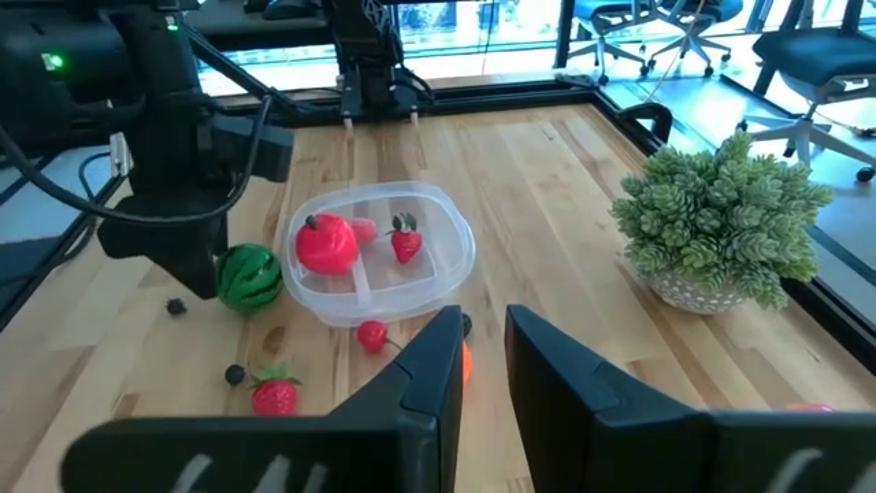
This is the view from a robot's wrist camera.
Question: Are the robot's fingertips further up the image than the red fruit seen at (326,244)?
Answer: no

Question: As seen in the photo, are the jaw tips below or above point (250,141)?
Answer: below

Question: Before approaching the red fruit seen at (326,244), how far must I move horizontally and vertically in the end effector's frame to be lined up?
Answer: 12.1 cm to the left, 8.6 cm down

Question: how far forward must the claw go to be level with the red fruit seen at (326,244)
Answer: 28.8 cm

